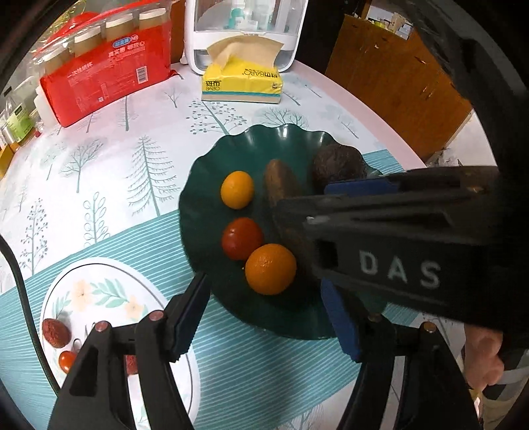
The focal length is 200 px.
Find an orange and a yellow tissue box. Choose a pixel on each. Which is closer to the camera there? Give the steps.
Orange: pixel (270, 269), depth ≈ 14.0 cm
Yellow tissue box: pixel (243, 82), depth ≈ 27.1 cm
Compare the depths: 14.0 < 27.1
Closer to the camera: orange
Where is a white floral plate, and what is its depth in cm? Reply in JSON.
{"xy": [109, 291], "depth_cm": 14.2}
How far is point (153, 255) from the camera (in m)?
0.167
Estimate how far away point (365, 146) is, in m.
0.299
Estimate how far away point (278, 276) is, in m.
0.141
